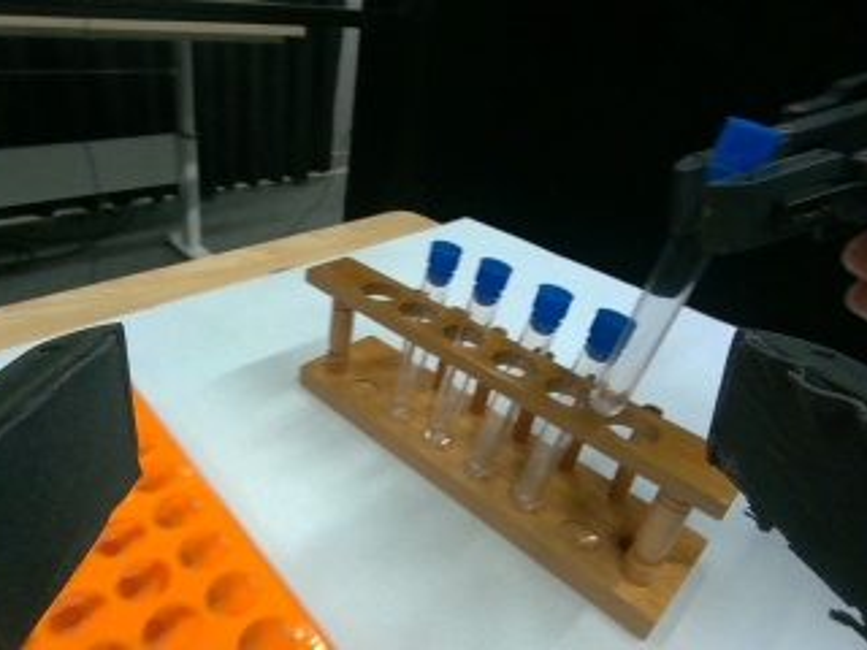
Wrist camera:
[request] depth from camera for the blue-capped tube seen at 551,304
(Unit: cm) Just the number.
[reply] 26.3
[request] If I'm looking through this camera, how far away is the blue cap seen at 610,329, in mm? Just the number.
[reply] 247
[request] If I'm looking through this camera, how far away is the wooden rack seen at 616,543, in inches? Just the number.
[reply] 11.3
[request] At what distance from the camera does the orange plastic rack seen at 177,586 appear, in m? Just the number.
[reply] 0.206
